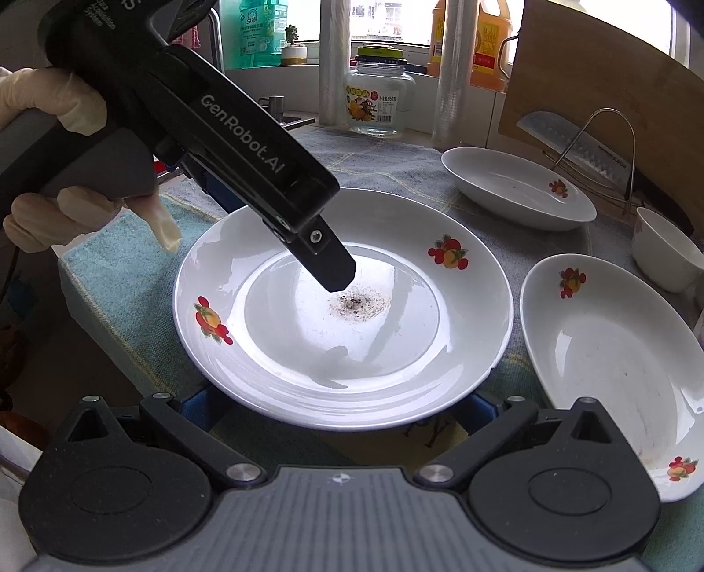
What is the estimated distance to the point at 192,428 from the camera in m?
0.070

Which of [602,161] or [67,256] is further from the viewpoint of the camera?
[602,161]

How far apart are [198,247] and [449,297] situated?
15.2cm

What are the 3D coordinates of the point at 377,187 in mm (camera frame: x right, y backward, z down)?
(35, -296, -109)

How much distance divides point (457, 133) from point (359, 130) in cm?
15.7

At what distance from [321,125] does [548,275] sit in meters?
0.482

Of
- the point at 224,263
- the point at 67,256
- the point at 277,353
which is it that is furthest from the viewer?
the point at 67,256

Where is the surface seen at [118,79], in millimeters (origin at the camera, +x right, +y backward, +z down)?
(-74, -71, -75)

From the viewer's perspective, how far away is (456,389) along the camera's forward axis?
115 millimetres

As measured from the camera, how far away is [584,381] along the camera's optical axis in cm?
14.8

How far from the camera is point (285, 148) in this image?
0.273ft

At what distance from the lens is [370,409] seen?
0.123m

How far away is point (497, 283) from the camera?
0.553ft

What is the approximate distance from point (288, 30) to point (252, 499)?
0.825m

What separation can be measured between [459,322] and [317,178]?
119 millimetres

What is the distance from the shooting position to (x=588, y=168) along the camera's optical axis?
1.046 feet

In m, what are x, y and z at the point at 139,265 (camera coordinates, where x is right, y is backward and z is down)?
(-0.156, -0.219, -0.028)

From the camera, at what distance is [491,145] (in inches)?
18.44

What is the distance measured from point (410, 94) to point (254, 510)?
545 mm

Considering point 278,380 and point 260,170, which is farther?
point 278,380

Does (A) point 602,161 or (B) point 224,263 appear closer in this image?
(B) point 224,263

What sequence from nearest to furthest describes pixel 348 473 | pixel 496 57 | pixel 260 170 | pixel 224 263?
1. pixel 348 473
2. pixel 260 170
3. pixel 224 263
4. pixel 496 57

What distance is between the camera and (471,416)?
0.106 m
